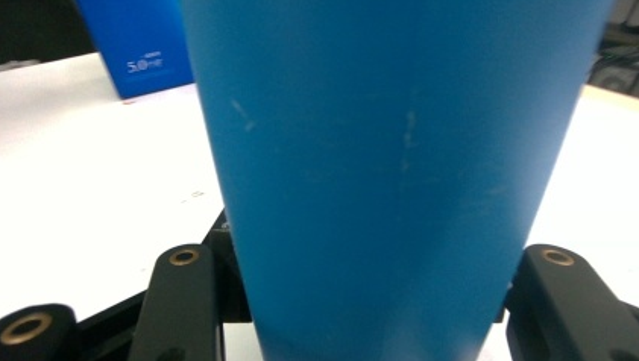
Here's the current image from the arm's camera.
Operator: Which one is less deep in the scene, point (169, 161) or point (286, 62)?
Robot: Closer: point (286, 62)
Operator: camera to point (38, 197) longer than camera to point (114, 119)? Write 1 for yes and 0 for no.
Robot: 0
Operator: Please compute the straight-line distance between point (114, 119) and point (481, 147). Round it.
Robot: About 35 centimeters, straight-line.
